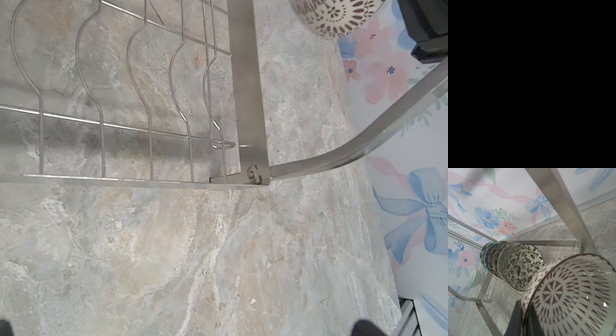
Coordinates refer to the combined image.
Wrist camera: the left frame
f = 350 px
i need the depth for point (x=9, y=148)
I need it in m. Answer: It's 0.21 m away.
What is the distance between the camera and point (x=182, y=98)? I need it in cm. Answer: That's 33 cm.
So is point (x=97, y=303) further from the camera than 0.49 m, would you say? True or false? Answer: False
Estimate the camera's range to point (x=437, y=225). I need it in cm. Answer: Around 65 cm.
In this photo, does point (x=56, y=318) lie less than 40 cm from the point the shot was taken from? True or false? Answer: True
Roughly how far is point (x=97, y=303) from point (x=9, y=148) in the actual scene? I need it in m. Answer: ~0.12 m
